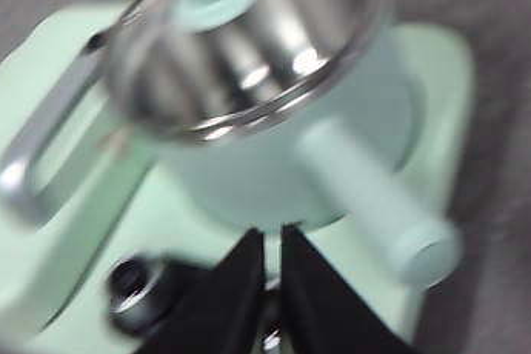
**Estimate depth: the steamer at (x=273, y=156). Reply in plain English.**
Depth: 320 millimetres.

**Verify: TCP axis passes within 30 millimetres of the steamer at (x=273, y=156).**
no

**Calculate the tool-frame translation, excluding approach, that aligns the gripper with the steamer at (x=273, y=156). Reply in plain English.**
Move 1 millimetre right and 75 millimetres down.

